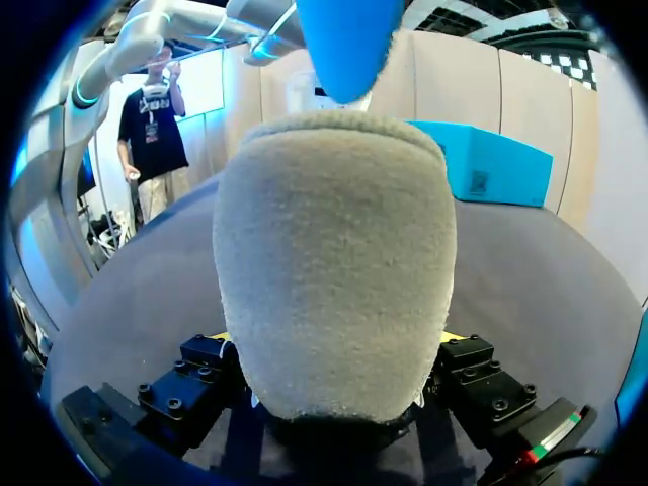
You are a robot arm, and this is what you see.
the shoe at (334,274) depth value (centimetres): 4.5
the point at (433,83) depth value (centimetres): 123.7
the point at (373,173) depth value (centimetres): 4.2
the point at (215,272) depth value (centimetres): 19.0
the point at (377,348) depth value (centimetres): 4.8
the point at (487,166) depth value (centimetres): 30.0
